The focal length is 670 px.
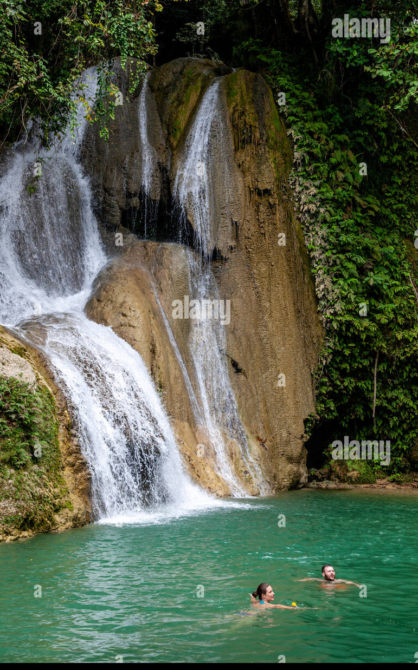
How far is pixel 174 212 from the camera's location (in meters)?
18.0

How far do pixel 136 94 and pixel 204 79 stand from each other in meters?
2.03

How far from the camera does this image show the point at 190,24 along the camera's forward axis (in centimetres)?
2521

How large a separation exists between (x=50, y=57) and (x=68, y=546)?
12677 millimetres

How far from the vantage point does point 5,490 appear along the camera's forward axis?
10329 mm

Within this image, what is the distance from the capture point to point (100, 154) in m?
19.0

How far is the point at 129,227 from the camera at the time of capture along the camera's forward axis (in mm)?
18493

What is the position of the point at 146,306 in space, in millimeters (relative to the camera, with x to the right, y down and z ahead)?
(-1480, -683, 15687)

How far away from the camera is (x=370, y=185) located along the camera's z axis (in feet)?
62.8

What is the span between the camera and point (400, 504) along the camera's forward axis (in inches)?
555

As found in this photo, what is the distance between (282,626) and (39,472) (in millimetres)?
5623

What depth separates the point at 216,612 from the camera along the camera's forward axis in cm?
694

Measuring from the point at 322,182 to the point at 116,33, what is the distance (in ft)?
21.7

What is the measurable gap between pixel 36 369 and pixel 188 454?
4.01 m

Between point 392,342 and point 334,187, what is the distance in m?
4.46

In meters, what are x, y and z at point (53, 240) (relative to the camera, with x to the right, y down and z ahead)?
(-4.13, -2.54, 17.74)

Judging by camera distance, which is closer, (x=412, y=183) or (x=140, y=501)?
(x=140, y=501)

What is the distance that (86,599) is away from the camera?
7.31 m

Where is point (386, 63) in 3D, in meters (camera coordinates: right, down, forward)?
(4.48, -6.86, 16.86)
